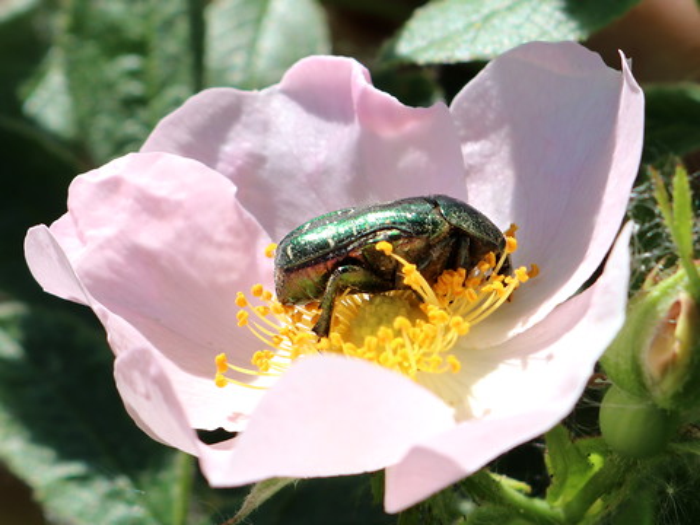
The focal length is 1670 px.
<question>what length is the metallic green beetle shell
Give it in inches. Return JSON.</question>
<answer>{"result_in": 0.6}</answer>
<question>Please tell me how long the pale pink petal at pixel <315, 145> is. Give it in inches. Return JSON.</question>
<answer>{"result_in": 1.0}</answer>
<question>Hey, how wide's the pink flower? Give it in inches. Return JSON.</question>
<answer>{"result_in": 1.7}</answer>
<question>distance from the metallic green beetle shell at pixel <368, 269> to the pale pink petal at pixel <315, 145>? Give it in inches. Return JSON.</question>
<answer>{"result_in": 0.5}</answer>
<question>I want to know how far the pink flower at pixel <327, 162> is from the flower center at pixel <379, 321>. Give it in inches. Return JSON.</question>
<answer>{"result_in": 0.6}</answer>
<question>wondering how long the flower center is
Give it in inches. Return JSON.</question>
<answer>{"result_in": 1.0}</answer>
